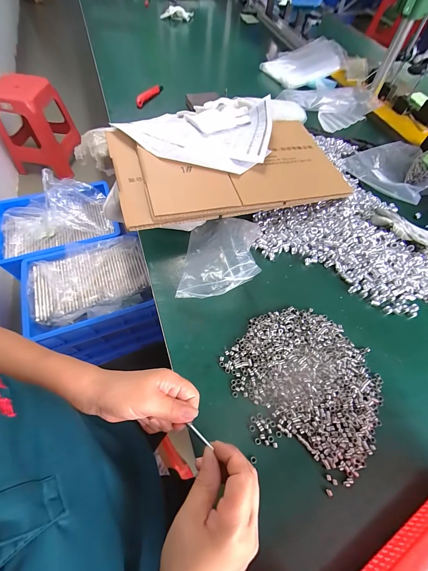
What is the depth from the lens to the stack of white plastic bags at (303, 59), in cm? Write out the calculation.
Edge pixels: (271, 78), (343, 49)
Actual span across the line of sight ≈ 25.7 cm
Span in pixels = √((343 − 271)² + (78 − 49)²) = 78 px
Focal length ≈ 250 px
Distance = focal length × actual span ÷ span in pixels = 250 × 25.7 ÷ 78 = 82.4 cm
